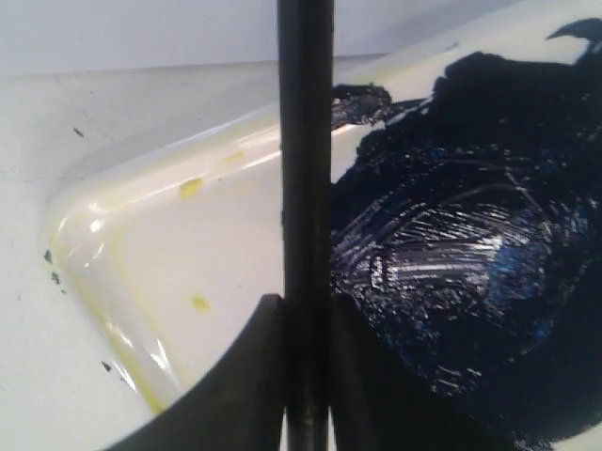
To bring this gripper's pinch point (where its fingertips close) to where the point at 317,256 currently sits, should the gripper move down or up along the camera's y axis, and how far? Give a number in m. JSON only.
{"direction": "up", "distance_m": 0.021}

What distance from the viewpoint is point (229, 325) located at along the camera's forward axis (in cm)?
17.7

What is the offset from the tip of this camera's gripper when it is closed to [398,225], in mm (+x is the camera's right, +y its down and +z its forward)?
(31, -25, 35)

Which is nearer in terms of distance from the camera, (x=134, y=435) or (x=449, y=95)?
(x=134, y=435)

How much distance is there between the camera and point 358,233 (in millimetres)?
157

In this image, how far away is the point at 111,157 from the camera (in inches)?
6.24

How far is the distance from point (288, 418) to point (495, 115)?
0.335ft

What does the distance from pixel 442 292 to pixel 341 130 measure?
0.221 ft

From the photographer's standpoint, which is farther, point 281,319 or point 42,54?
point 42,54

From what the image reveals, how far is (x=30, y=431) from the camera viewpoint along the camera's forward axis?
21.4 cm

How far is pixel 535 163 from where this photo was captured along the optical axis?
143 millimetres

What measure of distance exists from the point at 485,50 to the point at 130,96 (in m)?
0.109

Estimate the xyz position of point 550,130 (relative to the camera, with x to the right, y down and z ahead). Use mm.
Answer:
(74, -22, 139)

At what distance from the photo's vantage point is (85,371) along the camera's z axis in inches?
7.72

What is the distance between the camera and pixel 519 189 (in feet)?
0.480

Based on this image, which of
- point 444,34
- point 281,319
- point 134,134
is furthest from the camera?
point 134,134

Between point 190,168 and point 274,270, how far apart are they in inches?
1.82

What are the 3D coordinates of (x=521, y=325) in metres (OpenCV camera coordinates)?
(0.077, 0.043, 0.164)

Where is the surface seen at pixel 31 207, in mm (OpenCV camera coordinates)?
(-98, 1, 170)

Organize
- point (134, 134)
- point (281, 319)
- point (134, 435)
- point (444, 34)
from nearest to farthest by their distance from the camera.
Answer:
point (134, 435) → point (281, 319) → point (444, 34) → point (134, 134)

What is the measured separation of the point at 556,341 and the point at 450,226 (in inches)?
2.33

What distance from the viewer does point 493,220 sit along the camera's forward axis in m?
0.151

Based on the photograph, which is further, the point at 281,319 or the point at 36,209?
the point at 36,209

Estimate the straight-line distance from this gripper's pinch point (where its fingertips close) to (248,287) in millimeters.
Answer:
54

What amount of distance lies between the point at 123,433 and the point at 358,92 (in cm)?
17.9

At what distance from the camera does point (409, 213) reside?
0.501ft

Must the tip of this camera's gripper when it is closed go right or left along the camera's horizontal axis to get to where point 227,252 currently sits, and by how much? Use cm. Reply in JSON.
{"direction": "left", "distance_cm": 2.8}
